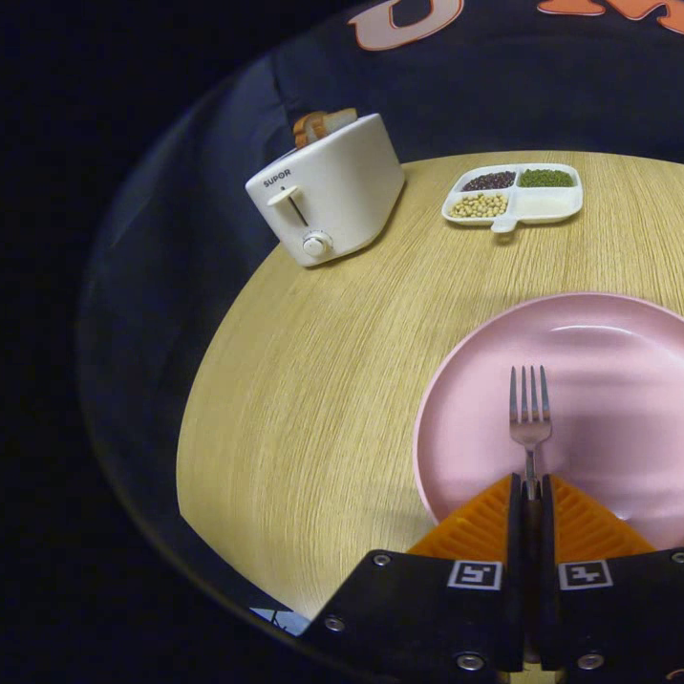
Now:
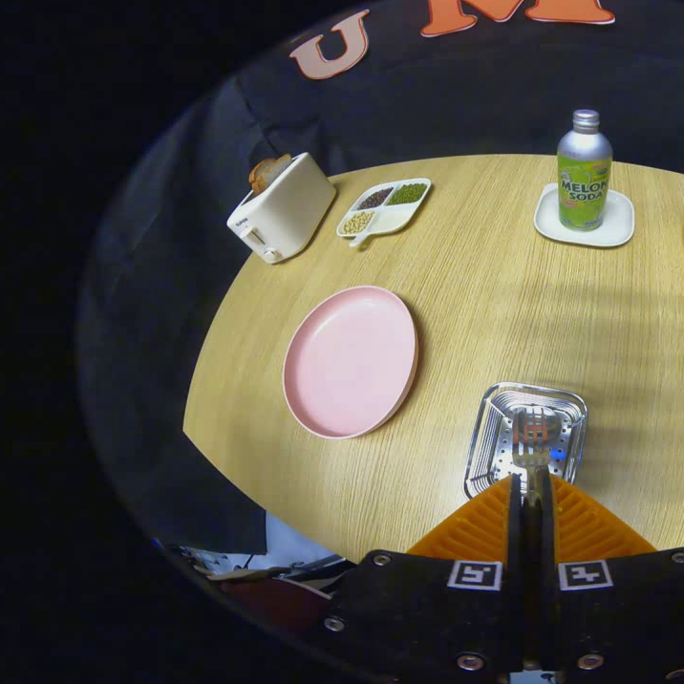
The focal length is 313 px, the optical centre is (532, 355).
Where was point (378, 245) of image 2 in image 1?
[535, 239]
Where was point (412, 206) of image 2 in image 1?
[570, 191]
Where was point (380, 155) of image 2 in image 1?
[442, 153]
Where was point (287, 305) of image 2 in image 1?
[358, 331]
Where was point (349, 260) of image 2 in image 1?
[483, 257]
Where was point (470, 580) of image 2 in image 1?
on the gripper
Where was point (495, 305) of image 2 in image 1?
out of view
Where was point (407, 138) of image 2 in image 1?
[485, 132]
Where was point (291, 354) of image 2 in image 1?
[423, 435]
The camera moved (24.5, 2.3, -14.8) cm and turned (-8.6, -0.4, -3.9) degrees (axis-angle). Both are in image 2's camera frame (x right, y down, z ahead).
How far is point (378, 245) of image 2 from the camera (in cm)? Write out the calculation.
In image 1: (535, 239)
Lens distortion: too large to triangulate
Depth ≈ 40.2 cm
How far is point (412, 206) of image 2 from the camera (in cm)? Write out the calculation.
In image 1: (570, 191)
Lens distortion: too large to triangulate
Depth ≈ 40.8 cm
